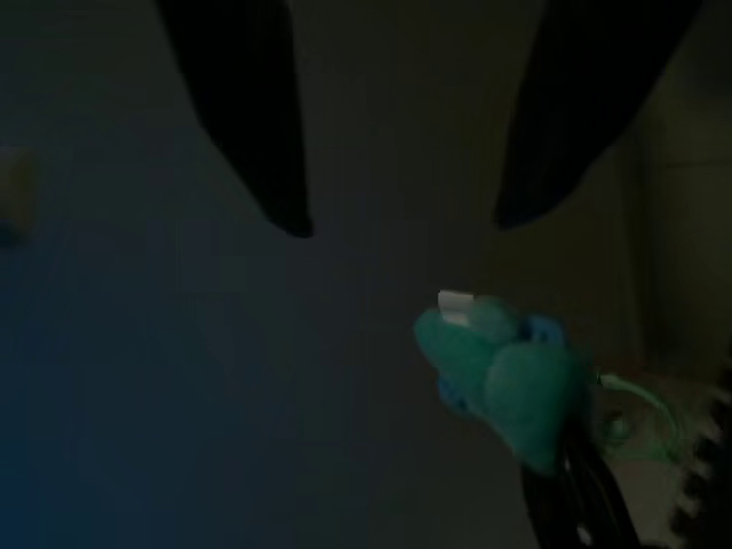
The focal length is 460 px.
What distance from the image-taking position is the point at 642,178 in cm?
85.1

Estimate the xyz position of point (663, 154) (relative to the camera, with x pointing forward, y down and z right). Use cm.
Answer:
(82.0, -23.2, 54.2)

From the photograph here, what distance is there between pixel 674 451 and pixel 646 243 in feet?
1.292

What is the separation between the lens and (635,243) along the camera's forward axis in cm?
87.0

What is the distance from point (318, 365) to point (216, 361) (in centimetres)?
11.0

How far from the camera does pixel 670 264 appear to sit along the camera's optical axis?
0.887 meters

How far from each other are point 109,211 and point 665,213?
922 millimetres

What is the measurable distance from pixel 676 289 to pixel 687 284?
0.98 inches

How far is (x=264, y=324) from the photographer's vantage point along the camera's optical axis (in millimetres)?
441

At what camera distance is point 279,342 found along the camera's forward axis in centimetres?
45.2

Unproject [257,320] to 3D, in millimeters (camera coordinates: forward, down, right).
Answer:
(436, 38, -105)

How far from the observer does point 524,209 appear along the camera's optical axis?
9.6 centimetres

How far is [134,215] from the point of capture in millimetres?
361

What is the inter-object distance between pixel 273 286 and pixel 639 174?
2.486 ft

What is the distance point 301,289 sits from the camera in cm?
45.9

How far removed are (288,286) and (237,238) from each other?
0.070 meters

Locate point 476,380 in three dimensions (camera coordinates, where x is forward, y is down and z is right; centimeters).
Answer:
(22.5, 4.9, 5.4)

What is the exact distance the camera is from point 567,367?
0.686 feet
